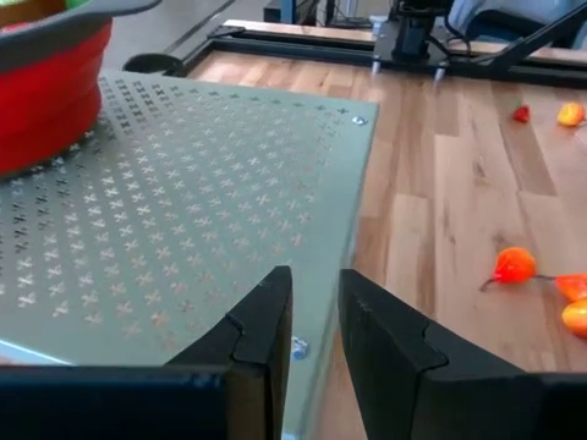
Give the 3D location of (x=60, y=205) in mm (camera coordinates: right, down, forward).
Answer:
(-119, -7, 197)

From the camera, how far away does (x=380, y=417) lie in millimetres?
75

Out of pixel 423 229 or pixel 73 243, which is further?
pixel 423 229

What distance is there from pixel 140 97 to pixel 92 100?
5.8 cm

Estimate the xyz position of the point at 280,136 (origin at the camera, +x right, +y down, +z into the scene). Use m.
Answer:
(-0.008, -0.053, 0.250)

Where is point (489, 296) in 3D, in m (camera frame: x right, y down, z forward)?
(0.173, 0.067, 0.353)

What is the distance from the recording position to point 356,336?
0.088 meters

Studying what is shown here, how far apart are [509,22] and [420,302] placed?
6.442 feet

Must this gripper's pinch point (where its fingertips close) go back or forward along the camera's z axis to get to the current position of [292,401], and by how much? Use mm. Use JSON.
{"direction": "forward", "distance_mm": 23}

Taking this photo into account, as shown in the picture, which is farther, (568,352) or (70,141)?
(568,352)

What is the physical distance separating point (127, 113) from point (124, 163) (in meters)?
0.060

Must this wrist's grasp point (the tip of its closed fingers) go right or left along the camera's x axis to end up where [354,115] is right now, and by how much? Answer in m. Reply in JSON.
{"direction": "right", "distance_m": 0.035}

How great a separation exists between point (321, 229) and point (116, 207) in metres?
0.104

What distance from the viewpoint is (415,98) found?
629 millimetres

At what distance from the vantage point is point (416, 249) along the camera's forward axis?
0.392m

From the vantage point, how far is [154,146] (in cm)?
24.1

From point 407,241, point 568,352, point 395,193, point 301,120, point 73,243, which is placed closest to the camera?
point 73,243

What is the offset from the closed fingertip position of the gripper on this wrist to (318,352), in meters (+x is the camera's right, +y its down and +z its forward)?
(0.003, 0.029, 0.035)

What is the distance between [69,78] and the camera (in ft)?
0.635

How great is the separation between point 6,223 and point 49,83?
71mm

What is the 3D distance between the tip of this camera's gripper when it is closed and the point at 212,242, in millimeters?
86

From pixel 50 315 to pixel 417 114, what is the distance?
0.557 metres

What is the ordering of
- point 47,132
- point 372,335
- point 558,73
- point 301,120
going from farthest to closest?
point 558,73
point 301,120
point 47,132
point 372,335

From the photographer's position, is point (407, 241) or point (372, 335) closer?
point (372, 335)

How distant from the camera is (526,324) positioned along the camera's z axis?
333mm

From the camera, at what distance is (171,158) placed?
23.1 cm

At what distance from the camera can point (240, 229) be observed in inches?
7.50
